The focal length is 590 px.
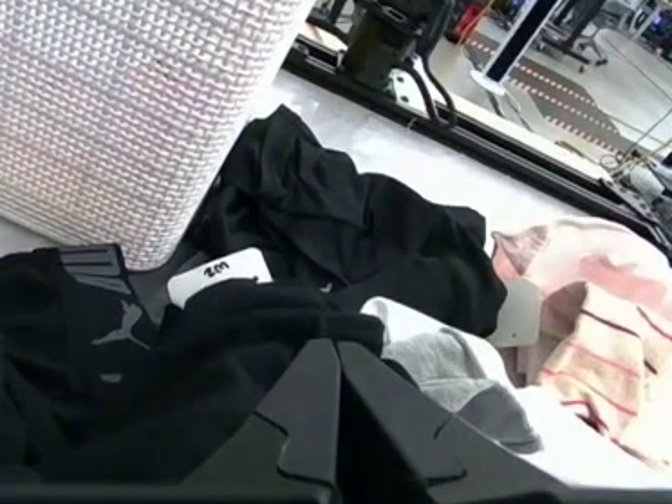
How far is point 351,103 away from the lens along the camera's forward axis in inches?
23.85

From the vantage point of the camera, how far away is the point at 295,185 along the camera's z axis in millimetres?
359

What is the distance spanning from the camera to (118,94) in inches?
8.89

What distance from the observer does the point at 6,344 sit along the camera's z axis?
0.613 ft

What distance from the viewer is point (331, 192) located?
36.9 centimetres

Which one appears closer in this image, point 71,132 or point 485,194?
point 71,132

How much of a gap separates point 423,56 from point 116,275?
1.584 feet

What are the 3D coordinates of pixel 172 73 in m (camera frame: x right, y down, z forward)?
(-0.062, -0.067, 0.218)

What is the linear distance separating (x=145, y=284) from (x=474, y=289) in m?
0.194

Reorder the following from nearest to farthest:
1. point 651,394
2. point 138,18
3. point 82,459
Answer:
point 82,459
point 138,18
point 651,394

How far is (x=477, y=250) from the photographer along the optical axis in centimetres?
38.8

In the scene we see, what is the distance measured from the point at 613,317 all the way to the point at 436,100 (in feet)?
1.223

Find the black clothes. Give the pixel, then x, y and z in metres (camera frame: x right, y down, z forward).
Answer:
(150, 356), at (-0.064, 0.036, 0.197)

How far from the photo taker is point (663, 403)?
376 mm

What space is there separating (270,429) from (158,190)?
0.207m

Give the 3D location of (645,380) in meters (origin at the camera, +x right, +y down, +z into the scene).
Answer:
(0.185, 0.077, 0.369)

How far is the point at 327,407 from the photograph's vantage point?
76mm
